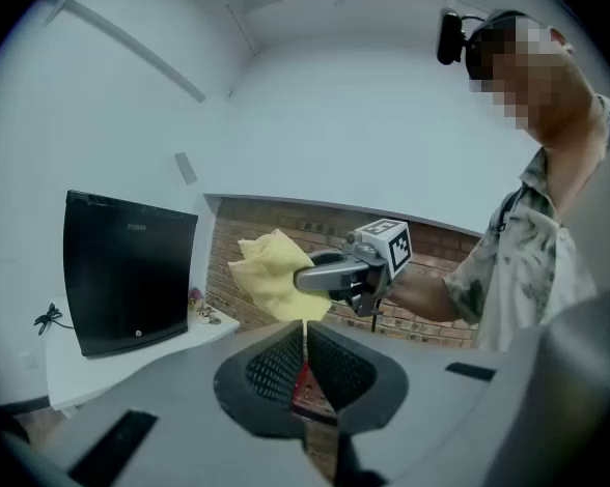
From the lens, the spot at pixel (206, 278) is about 108.4 centimetres away.
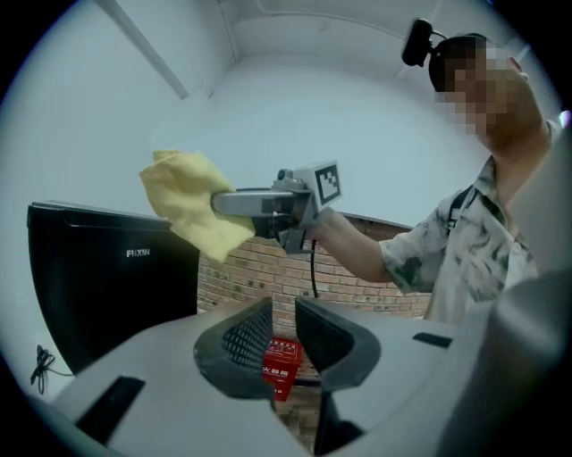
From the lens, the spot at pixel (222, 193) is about 15.2 centimetres away.
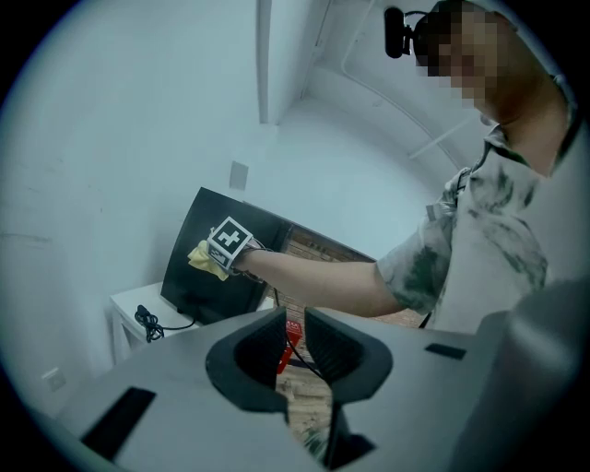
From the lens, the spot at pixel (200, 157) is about 60.5 centimetres away.
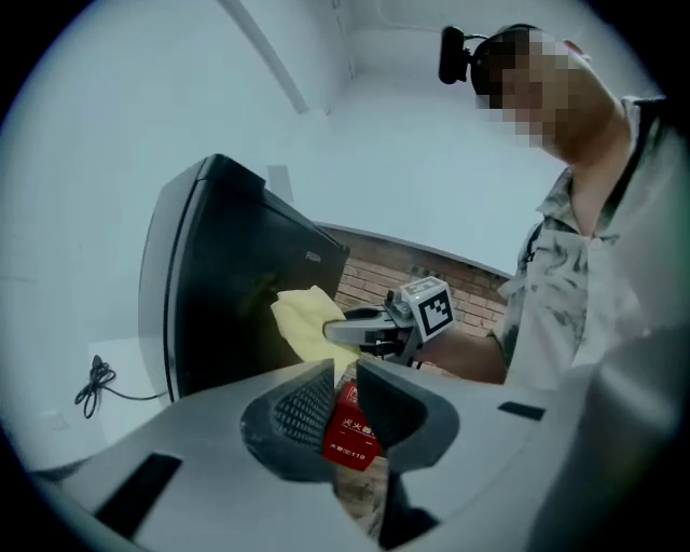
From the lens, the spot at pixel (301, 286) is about 31.7 centimetres away.
